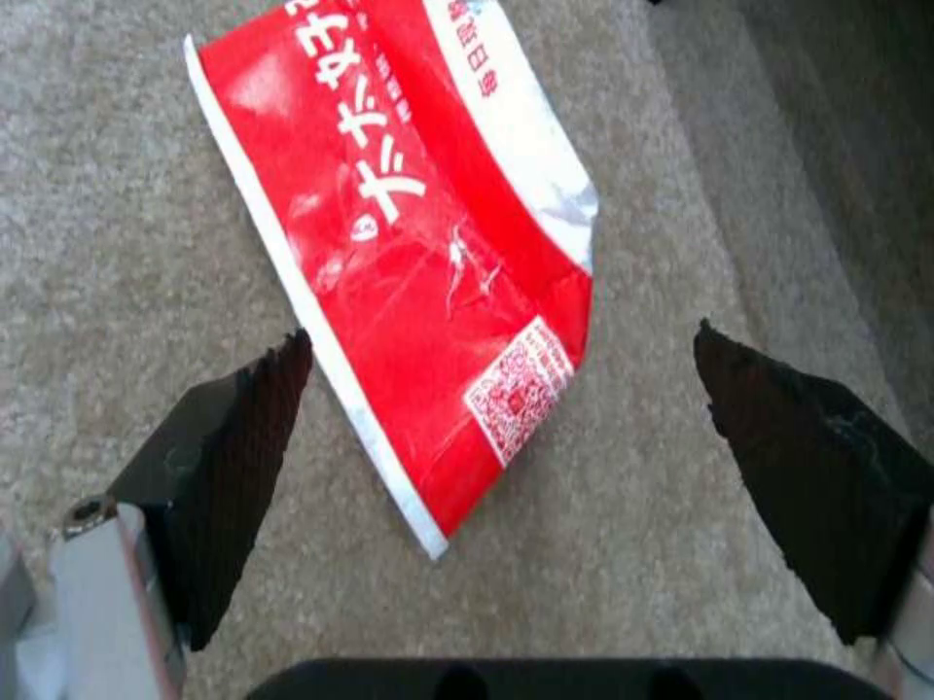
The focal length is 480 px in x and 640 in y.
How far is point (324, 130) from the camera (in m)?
0.174
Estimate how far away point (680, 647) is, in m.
0.192
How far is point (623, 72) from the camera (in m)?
0.300
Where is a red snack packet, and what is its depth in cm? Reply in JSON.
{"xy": [409, 254], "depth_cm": 17.0}
